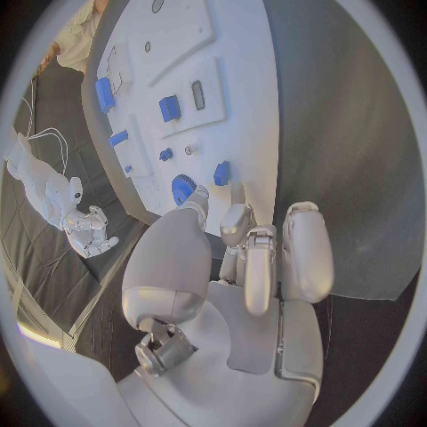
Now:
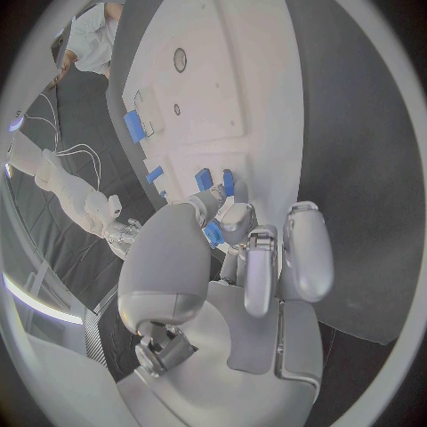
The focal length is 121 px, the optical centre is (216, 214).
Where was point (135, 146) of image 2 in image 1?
[104, 128]
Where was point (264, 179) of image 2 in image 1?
[237, 81]
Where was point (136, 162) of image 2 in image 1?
[105, 151]
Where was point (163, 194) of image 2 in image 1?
[128, 170]
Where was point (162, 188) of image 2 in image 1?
[127, 161]
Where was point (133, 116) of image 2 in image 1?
[105, 82]
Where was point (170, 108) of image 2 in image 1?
[141, 49]
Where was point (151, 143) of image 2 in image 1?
[119, 111]
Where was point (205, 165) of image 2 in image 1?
[171, 95]
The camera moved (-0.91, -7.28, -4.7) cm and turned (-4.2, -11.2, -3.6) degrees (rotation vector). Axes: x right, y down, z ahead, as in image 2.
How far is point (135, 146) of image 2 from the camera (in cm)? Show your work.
Match in image 1: (104, 128)
Lens distortion: too large to triangulate
Estimated depth ~ 35.3 cm
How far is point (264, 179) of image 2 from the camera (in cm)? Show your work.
Match in image 1: (237, 81)
Lens distortion: too large to triangulate
Estimated depth ~ 11.9 cm
